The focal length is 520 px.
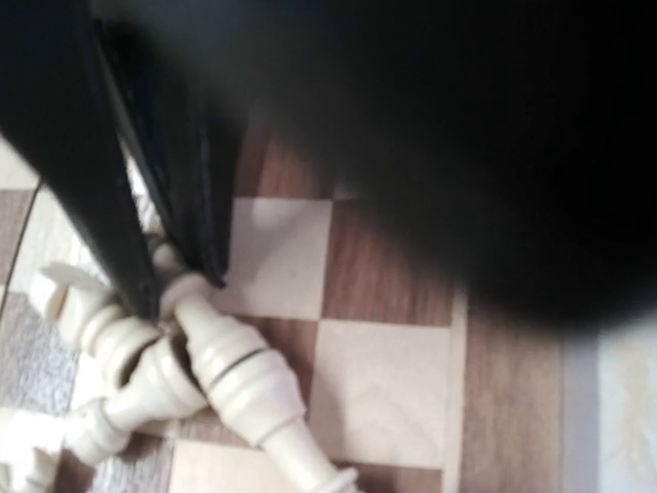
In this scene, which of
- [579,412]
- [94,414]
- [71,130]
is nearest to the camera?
[71,130]

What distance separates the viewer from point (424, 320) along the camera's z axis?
0.378 ft

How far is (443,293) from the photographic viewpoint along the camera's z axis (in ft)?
0.383

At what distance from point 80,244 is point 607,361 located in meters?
0.145

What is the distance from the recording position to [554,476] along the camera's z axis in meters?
0.100

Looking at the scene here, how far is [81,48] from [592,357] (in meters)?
0.135

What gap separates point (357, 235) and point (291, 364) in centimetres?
3.4

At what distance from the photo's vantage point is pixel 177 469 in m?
0.110

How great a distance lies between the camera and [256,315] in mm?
121

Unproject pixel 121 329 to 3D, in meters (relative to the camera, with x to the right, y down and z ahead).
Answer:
(-0.043, 0.018, 0.108)

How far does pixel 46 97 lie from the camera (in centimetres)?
6.2

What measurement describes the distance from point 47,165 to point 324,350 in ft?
0.232

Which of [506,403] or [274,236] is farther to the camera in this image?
[274,236]

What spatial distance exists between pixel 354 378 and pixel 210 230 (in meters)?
0.044

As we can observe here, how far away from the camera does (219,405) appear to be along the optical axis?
3.89 inches

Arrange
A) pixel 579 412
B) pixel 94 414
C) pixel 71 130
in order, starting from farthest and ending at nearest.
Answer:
1. pixel 579 412
2. pixel 94 414
3. pixel 71 130

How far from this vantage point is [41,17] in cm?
5.5

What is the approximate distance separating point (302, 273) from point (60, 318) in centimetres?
5.8

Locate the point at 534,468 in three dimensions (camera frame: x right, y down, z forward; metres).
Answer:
(0.044, 0.047, 0.101)

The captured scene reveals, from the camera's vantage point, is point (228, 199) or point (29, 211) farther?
point (29, 211)

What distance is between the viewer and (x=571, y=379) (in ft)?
0.421

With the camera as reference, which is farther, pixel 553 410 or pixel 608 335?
pixel 608 335

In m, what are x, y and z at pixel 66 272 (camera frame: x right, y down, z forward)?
(-0.062, 0.006, 0.118)
